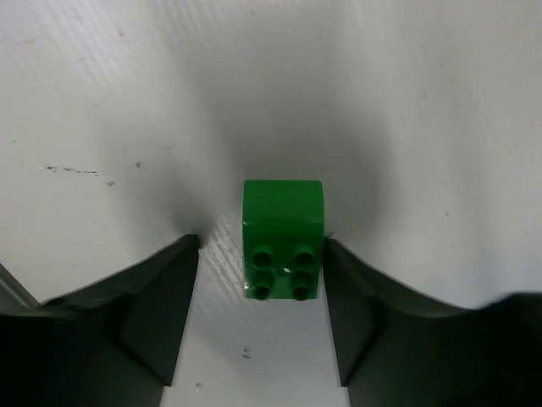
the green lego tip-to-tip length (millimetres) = 49
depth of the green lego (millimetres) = 123
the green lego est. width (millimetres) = 30
